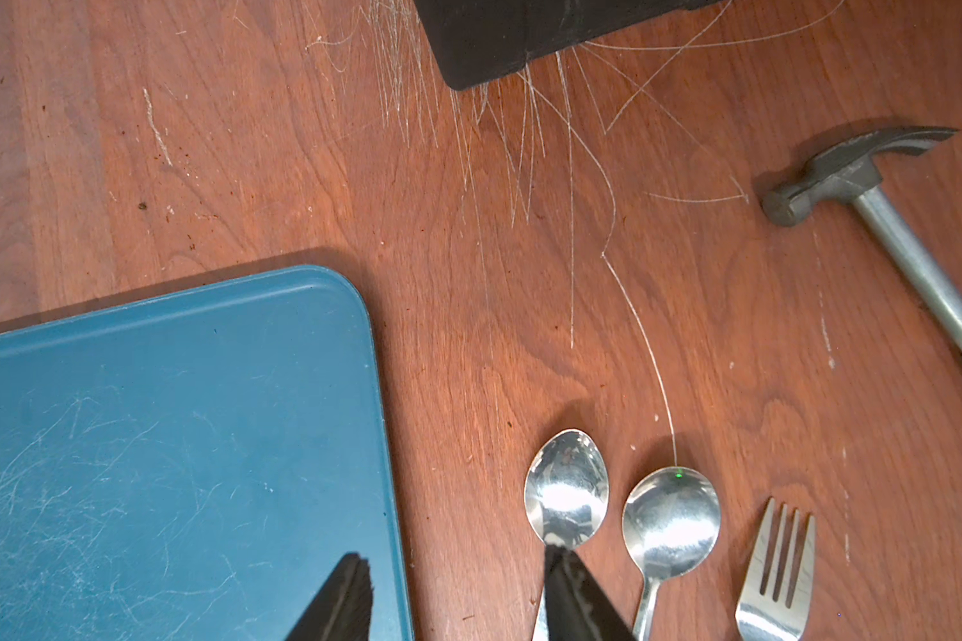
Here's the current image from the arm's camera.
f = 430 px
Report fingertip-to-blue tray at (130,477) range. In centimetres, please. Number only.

23.1

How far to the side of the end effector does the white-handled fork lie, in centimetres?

right 12.3

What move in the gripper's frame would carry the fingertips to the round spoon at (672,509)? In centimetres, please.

right 8.5; down 5.1; forward 6.6

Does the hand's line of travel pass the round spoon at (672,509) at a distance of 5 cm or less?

no

